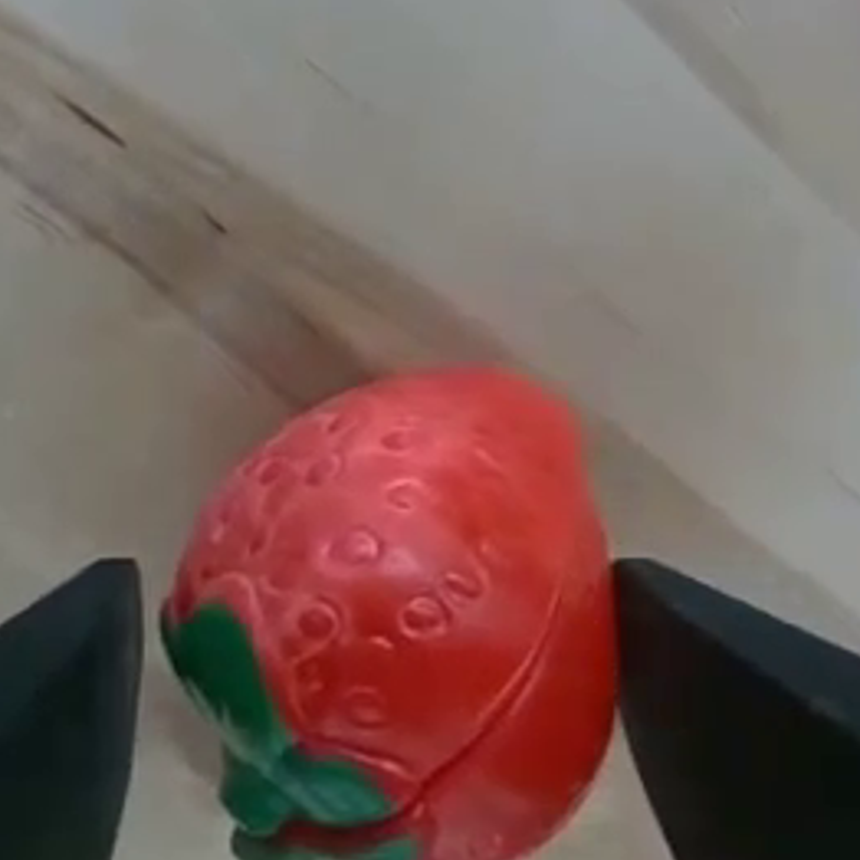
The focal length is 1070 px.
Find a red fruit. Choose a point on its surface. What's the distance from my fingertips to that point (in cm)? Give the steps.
Where the fingertips would meet: at (402, 603), depth ≈ 10.9 cm
Red fruit: at (388, 605), depth ≈ 8.7 cm
Forward = object depth − fingertip depth = 8.7 − 10.9 = -2.2 cm
Right of the fingertips ≈ -0.3 cm
Down from the fingertips ≈ -0.4 cm
Straight-line distance = √(forward² + right² + down²) = √((-2.2)² + (-0.3)² + (-0.4)²) = 2.3 cm
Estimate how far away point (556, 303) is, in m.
0.118
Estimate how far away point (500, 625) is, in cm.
8.8
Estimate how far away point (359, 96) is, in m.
0.111
